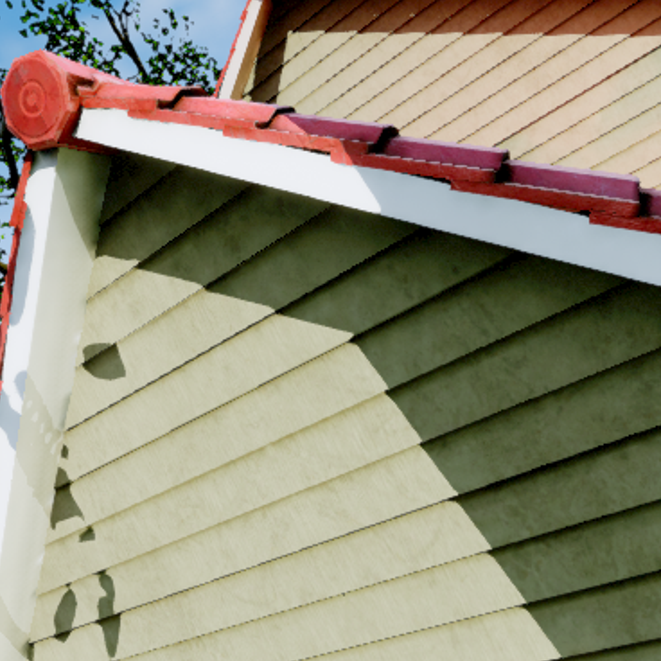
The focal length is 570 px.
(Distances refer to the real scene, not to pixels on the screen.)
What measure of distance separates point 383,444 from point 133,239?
145 cm

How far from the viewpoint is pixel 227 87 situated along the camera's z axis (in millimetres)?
7478

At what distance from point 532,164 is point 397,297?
2.17ft

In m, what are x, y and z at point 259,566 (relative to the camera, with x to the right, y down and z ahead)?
(-0.34, 1.13, 2.68)

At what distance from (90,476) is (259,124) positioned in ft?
6.64

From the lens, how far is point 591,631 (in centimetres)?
216

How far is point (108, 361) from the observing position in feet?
9.22

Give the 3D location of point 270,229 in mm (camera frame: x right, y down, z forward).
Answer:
(-252, -412, 2394)

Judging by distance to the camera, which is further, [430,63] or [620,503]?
[430,63]

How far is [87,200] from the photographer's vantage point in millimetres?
2578

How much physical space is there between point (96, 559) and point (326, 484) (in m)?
1.47

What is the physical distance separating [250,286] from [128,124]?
30.3 inches

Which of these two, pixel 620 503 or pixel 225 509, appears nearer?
pixel 620 503

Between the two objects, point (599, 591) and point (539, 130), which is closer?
point (599, 591)

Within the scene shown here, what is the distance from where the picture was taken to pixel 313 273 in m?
2.35

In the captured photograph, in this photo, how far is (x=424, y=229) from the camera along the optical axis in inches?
86.0

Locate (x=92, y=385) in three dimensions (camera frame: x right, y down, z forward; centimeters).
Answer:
(-120, 28, 286)

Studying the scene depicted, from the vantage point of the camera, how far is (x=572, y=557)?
2152 mm

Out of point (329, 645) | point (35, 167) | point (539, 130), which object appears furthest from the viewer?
point (539, 130)

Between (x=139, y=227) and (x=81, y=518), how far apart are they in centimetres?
160

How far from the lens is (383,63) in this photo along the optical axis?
7.01m

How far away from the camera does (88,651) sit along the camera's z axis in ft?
10.4

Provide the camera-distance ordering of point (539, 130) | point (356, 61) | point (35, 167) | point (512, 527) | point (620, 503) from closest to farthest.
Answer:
point (620, 503)
point (512, 527)
point (35, 167)
point (539, 130)
point (356, 61)
